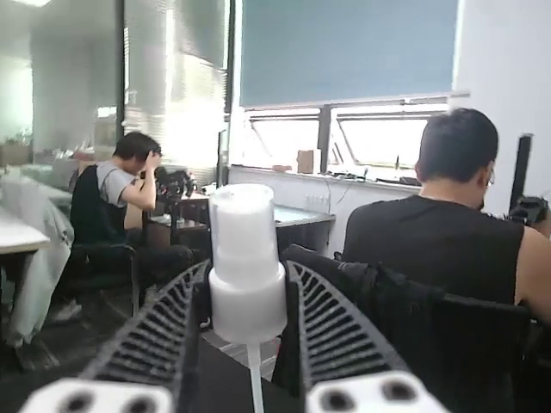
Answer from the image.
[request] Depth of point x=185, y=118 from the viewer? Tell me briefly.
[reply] From the lens, point x=185, y=118 is about 3.35 meters away.
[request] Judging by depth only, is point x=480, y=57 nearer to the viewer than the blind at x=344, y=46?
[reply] Yes.
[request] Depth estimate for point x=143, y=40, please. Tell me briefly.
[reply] The range from the camera to point x=143, y=40 is 3.06 meters.
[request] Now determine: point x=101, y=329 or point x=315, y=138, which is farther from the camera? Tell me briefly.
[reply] Of the pair point x=101, y=329 and point x=315, y=138, the one farther out is point x=315, y=138.
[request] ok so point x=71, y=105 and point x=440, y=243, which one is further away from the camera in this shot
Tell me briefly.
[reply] Checking point x=71, y=105 against point x=440, y=243, the farther from the camera turns out to be point x=71, y=105.
